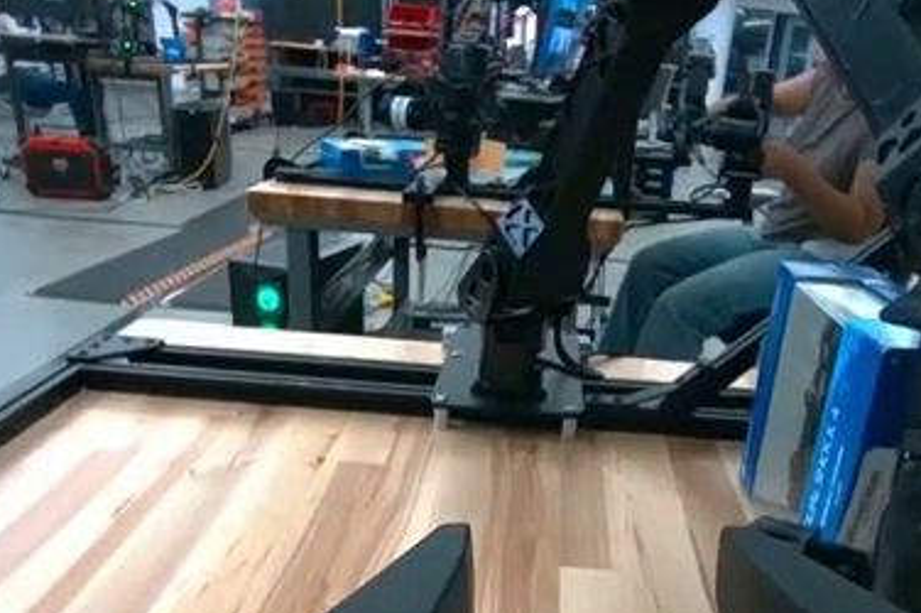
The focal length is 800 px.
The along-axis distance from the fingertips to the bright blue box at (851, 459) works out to 28.9 cm.
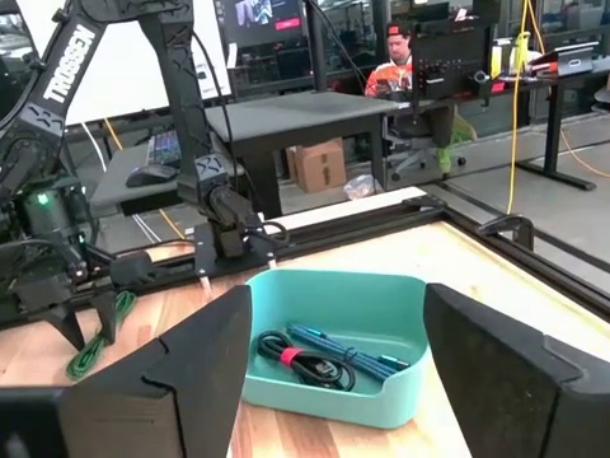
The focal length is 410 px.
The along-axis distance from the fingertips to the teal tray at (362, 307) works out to 30.3 cm.
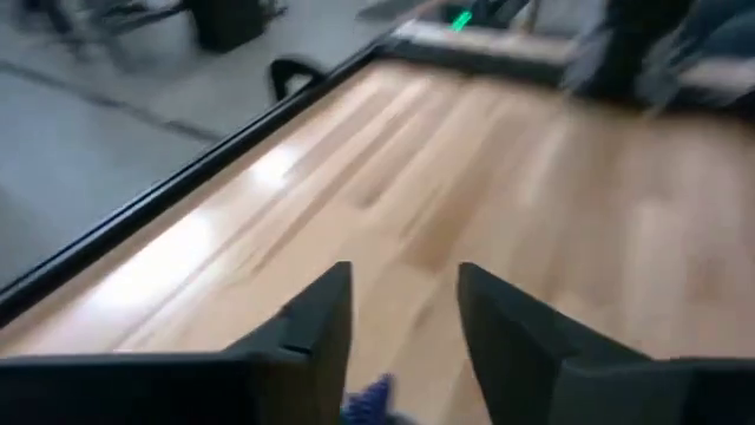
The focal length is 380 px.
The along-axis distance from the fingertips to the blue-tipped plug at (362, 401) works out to 8.3 cm.
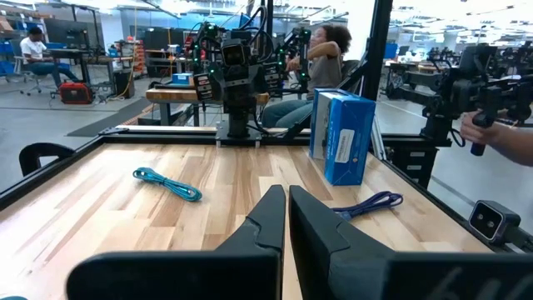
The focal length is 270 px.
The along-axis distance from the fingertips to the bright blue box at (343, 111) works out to 39.5 cm.
